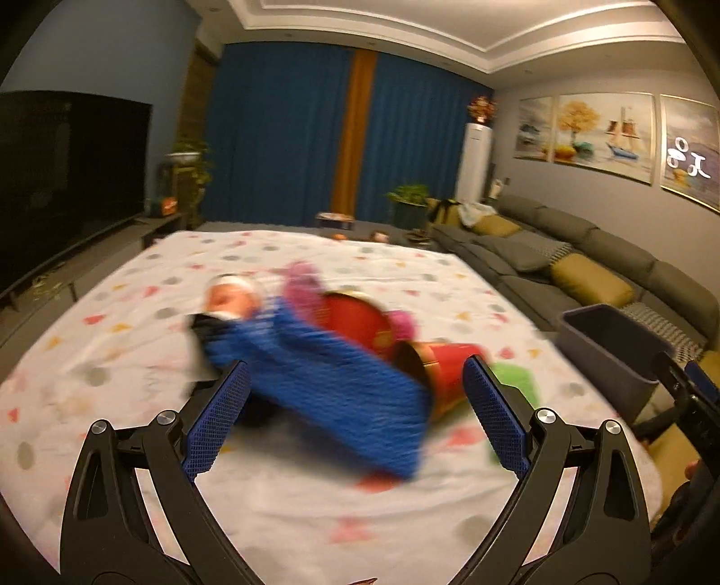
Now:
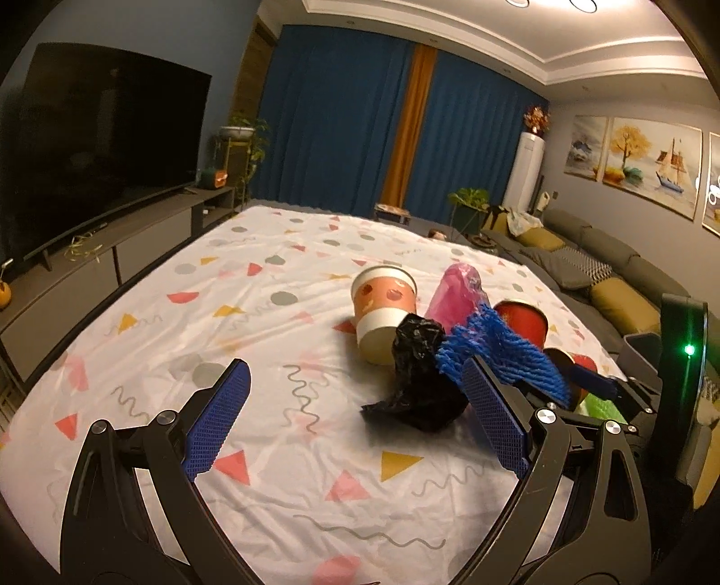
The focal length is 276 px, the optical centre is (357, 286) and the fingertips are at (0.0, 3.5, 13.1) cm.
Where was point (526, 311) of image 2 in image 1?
[352, 304]
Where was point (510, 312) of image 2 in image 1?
[334, 306]
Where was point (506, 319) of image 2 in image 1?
[327, 312]
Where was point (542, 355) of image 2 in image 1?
[358, 348]
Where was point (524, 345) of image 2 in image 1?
[317, 338]
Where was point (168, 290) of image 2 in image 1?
[85, 315]
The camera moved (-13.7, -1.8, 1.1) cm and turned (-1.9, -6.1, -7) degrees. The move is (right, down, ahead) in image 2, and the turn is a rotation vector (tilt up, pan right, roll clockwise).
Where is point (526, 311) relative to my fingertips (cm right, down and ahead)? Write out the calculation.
In image 1: (352, 304)
Lens distortion: too large to triangulate
Depth: about 22.6 cm
Right of the camera: about 16.1 cm
Down from the camera: about 2.4 cm
Offset = (right, down, depth) - fingertips = (16.1, 2.4, 22.6) - (0.0, 3.5, 13.1) = (16.1, -1.1, 9.5) cm
Between the fingers? no
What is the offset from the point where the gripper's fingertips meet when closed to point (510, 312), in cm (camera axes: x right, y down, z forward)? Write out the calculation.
In image 1: (334, 306)
Lens distortion: too large to triangulate
Depth: about 23.1 cm
Right of the camera: about 14.4 cm
Down from the camera: about 2.5 cm
Offset = (right, down, depth) - fingertips = (14.4, 2.5, 23.1) - (0.0, 3.5, 13.1) = (14.4, -1.0, 10.0) cm
Between the fingers? no
